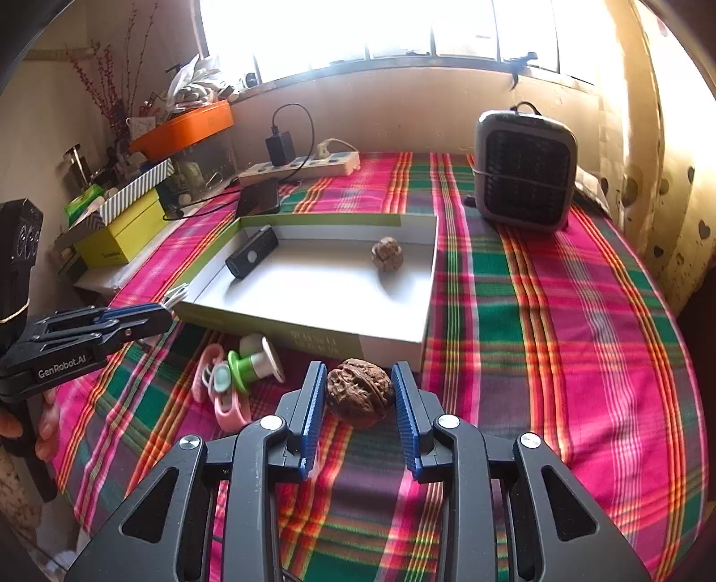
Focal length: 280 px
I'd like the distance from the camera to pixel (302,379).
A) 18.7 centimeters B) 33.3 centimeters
A
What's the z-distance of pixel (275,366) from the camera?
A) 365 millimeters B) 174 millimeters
B
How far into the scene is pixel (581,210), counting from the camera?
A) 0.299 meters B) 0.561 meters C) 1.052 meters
A
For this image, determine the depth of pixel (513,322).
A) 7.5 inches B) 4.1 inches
A
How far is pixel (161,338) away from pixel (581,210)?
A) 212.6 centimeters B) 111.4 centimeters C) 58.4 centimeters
C
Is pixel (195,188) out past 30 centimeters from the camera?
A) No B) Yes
B
